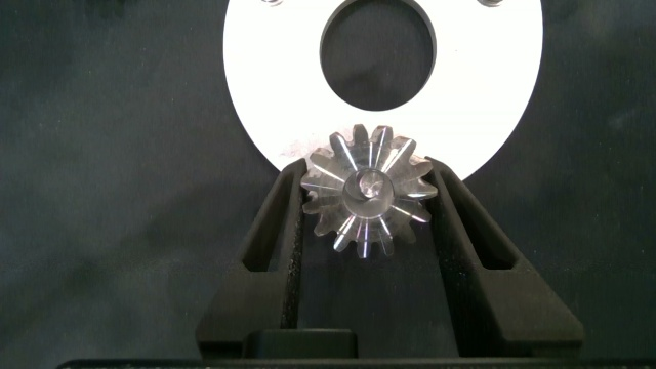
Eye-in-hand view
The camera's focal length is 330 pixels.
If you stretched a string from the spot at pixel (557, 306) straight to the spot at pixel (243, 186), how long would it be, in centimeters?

13.6

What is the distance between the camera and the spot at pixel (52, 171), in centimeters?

17.4

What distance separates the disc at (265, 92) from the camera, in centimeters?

14.8

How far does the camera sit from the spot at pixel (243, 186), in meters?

0.165

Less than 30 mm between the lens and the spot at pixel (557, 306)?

No

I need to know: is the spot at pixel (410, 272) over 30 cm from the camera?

No

